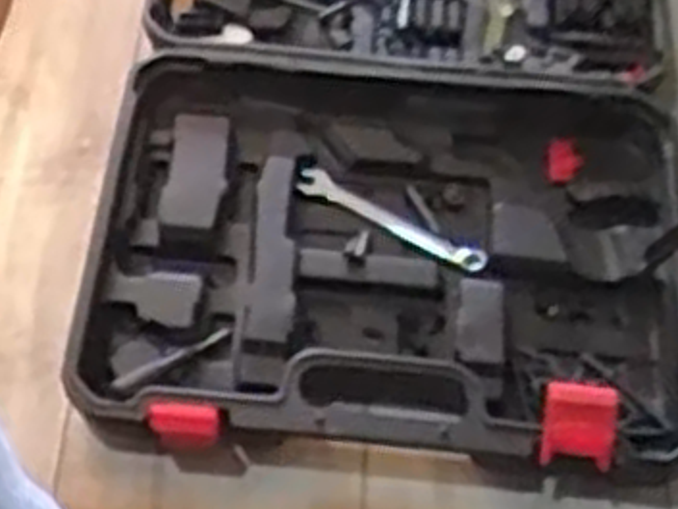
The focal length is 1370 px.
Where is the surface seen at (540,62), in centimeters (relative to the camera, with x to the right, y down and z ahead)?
(15.2, -14.6, 105.3)

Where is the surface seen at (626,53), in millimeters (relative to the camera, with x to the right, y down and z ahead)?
(217, -152, 1048)

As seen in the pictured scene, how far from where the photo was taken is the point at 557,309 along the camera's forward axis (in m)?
0.948

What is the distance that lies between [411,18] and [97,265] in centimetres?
32.3

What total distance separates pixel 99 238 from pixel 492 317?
0.898ft

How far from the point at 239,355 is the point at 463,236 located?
0.621 ft

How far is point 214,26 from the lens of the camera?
3.503ft

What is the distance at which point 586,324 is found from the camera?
95.4cm

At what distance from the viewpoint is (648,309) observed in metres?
0.950

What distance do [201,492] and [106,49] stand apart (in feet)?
1.200

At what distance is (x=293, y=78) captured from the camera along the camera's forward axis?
3.392 feet

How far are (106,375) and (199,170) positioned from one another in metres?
0.183

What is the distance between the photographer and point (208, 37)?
3.446 feet

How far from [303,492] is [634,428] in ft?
0.711

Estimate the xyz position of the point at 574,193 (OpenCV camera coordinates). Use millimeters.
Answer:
(170, -44, 999)

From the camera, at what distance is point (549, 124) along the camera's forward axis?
101.8cm

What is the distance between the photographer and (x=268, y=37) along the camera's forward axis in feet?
3.529

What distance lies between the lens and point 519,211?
3.212 ft
